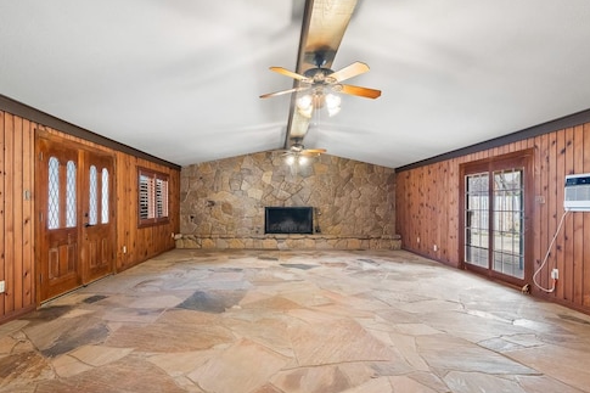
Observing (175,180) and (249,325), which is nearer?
(249,325)

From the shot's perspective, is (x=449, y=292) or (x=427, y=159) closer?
(x=449, y=292)

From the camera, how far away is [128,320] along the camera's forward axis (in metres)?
3.23

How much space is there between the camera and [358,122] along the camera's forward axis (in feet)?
18.1

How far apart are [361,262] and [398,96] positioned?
360 centimetres

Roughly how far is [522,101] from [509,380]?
296 centimetres

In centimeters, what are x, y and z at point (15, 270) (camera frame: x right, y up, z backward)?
(-297, -79, -340)

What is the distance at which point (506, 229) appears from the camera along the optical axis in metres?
5.03

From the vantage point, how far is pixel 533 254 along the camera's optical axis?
4367 mm

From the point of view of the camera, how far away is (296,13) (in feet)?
8.40

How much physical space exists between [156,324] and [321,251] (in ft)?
17.8

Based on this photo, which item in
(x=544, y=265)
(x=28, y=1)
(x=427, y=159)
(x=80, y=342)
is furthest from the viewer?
(x=427, y=159)

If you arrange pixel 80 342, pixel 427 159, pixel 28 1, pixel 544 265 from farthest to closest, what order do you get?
pixel 427 159 > pixel 544 265 > pixel 80 342 > pixel 28 1

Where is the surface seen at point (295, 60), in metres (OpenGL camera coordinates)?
(0.00, 1.40, -3.42)

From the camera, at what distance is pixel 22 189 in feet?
11.6

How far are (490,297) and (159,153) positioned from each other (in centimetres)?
640

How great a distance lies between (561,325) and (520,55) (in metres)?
2.61

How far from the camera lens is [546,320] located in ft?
11.0

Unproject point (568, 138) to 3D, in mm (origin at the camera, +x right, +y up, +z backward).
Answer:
(3263, 689, -3947)

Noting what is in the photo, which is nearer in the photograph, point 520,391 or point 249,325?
point 520,391

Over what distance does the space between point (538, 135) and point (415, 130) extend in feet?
5.35

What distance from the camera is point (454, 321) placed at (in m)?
3.28

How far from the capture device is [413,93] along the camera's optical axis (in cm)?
392
